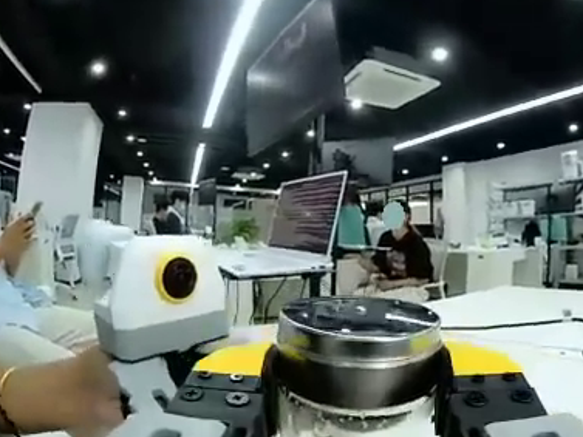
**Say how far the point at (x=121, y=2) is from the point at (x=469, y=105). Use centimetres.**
Approximately 452.6 centimetres.

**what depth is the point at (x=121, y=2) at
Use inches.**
Approximately 89.6 inches.

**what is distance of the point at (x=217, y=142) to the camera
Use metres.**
Approximately 5.688 metres.

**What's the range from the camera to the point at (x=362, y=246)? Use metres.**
Approximately 1.951 metres.

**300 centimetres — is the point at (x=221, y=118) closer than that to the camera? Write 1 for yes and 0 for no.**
0

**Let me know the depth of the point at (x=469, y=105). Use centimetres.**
Approximately 391.1 centimetres.

